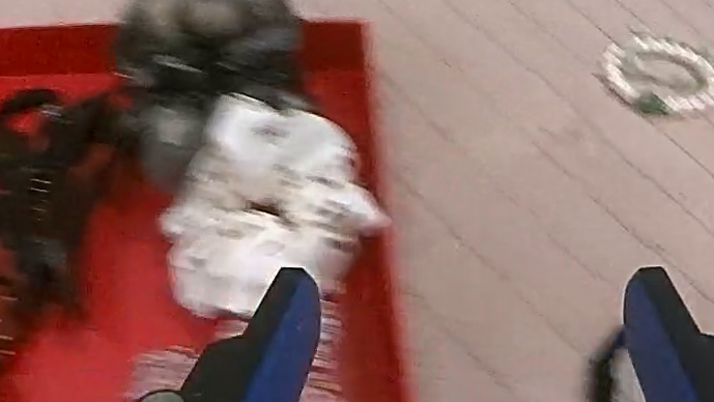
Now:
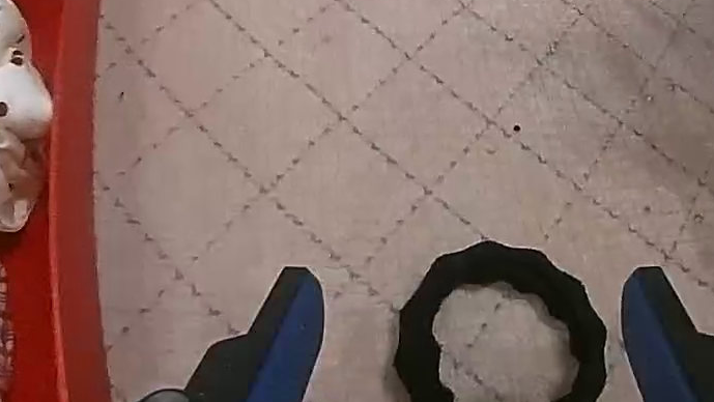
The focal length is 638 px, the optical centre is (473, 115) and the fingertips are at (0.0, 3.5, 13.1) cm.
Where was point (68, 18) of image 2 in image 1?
[375, 153]
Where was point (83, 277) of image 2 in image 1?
[396, 328]
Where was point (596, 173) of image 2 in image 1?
out of view
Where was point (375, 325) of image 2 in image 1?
[574, 368]
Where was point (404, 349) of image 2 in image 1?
[590, 381]
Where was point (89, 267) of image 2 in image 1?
[399, 324]
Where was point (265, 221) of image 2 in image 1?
[505, 300]
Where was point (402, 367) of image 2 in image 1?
[589, 393]
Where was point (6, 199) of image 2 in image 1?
[341, 273]
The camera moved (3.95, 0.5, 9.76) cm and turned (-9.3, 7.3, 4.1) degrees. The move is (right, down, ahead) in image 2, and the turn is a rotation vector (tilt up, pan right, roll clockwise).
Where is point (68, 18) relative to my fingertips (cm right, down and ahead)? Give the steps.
Match in image 1: (375, 153)
Lens distortion: too large to triangulate
Depth by eye ≈ 14.4 cm
Right of the camera ≈ -10.8 cm
Down from the camera ≈ -2.6 cm
From the fingertips = (right, down, depth) - fingertips = (-10.8, -2.6, 14.4) - (0.0, 3.5, 13.1) = (-10.8, -6.1, 1.3) cm
Would the fingertips close on that exact spot? no
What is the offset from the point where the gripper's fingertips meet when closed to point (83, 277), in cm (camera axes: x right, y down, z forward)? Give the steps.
Match in image 1: (396, 328)
Lens distortion: too large to triangulate
Depth by eye ≈ 12.8 cm
Right of the camera ≈ -9.3 cm
Down from the camera ≈ 3.9 cm
From the fingertips = (right, down, depth) - fingertips = (-9.3, 3.9, 12.8) - (0.0, 3.5, 13.1) = (-9.3, 0.4, -0.3) cm
Would the fingertips close on that exact spot? no
